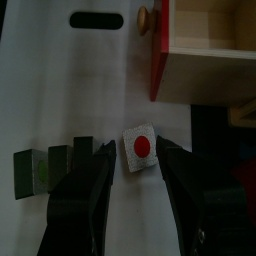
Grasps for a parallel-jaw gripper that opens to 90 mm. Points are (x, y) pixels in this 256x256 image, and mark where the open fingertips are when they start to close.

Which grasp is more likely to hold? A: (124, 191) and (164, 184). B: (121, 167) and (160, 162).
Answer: B

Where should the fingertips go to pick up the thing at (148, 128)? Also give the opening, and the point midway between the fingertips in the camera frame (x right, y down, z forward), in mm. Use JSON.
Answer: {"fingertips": [[111, 123], [168, 172]], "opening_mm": 84, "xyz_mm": [13, 18, 197]}

